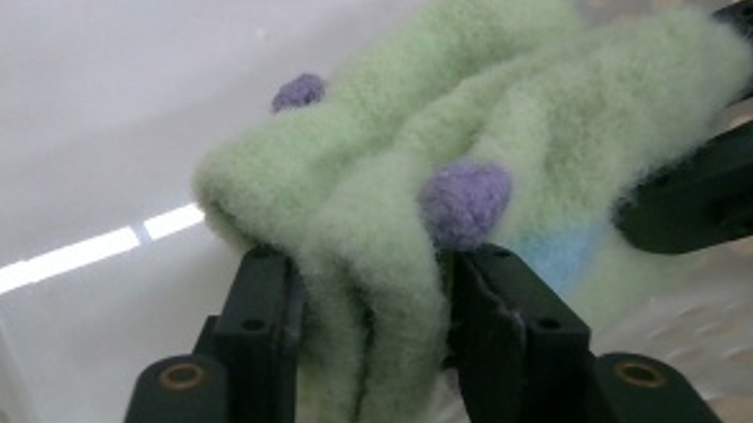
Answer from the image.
The width across the purple bump near (x=469, y=185) works out to twelve millimetres.
